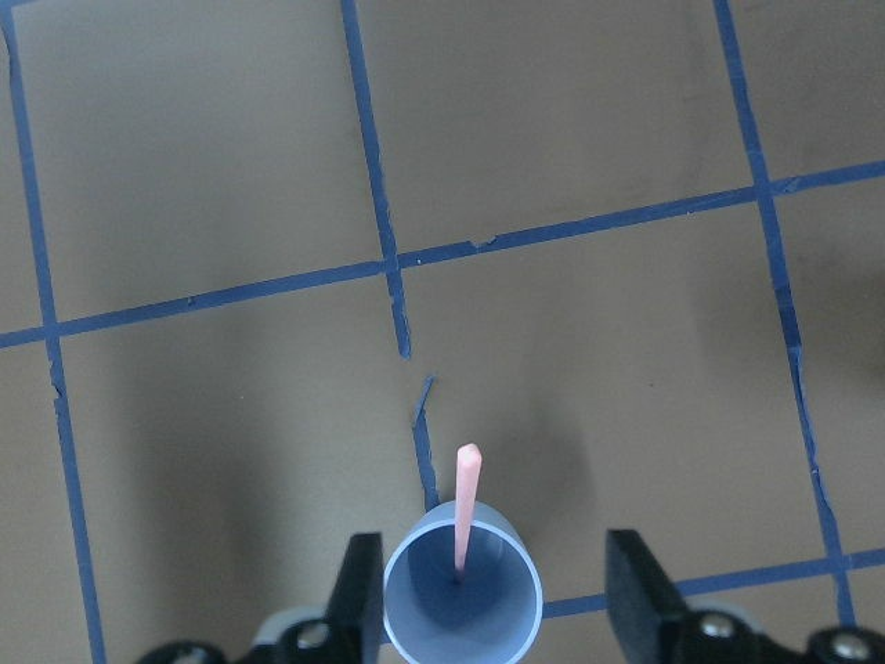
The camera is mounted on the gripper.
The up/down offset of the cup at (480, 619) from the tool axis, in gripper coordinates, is 12.9cm down.
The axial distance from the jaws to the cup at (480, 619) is 19.5cm.
